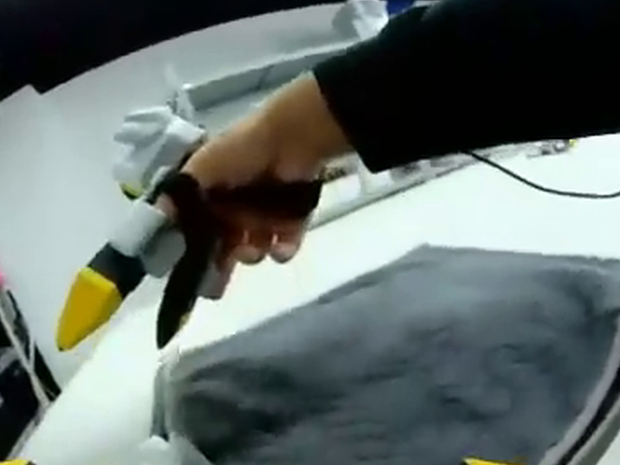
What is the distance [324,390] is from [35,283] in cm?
281.6

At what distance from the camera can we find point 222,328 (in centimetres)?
48.9

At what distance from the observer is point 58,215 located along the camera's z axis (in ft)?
7.507

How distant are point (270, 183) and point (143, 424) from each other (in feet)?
0.763

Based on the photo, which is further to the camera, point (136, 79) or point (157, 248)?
point (136, 79)

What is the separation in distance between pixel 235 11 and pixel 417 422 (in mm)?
3420

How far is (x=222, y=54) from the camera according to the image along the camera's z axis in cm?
286.6

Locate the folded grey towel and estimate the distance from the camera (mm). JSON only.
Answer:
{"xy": [410, 403], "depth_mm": 178}

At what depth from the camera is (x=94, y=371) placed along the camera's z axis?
1.633ft

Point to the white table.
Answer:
(584, 220)

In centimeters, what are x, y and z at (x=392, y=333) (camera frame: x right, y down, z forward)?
(6.4, 7.3, 26.7)

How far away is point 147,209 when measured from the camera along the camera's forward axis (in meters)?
0.193

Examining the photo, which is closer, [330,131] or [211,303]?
[330,131]

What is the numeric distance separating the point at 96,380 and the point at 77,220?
2385mm

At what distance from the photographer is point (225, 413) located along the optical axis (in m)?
0.224

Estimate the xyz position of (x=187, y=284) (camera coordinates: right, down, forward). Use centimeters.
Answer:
(-8.4, 3.5, 24.0)

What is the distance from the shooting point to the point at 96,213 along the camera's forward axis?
2417 mm

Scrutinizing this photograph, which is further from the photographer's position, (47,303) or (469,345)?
(47,303)

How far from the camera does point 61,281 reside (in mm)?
2264
